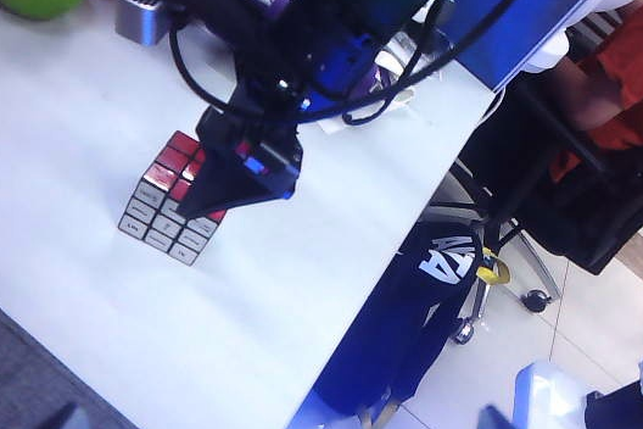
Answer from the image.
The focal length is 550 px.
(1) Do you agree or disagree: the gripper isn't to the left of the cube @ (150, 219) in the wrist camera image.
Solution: agree
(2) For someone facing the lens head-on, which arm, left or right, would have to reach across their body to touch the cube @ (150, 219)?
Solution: left
